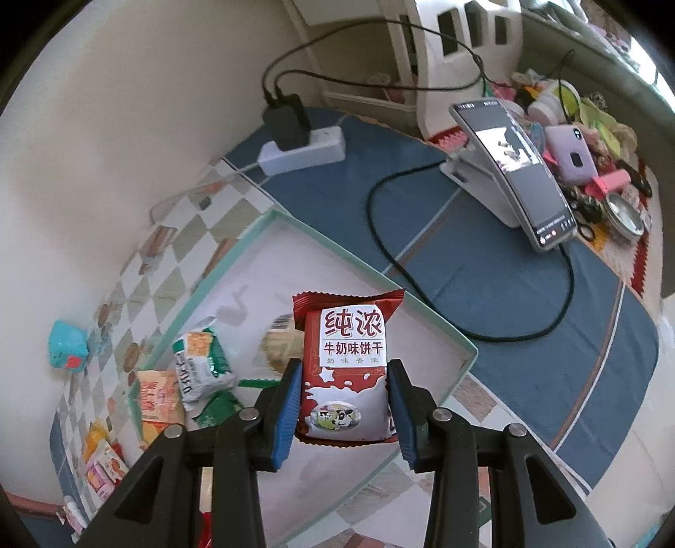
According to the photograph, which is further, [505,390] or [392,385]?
[505,390]

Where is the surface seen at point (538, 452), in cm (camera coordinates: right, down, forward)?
(5.8, 4.6, 5.0)

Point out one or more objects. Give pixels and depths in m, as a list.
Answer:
- red milk biscuit pack [343,367]: 0.111 m
- stand [485,185]: 0.226 m
- power strip [302,152]: 0.287 m

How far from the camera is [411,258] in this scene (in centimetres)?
22.1

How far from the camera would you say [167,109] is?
26.3 centimetres

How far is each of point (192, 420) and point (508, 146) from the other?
16.11 inches

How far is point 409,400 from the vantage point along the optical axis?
84mm

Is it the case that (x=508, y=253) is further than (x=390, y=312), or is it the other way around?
(x=508, y=253)

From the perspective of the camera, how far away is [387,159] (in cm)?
27.7

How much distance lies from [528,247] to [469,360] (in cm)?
13.0

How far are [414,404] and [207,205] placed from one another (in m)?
0.39

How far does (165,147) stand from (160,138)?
21mm

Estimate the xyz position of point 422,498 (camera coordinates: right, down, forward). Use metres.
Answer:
(0.060, 0.151, 0.144)

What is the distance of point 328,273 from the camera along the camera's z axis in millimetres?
234

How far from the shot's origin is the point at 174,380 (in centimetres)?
21.7

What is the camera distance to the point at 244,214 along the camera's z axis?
30.1 cm

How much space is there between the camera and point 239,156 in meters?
0.38

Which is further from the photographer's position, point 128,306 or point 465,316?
point 128,306
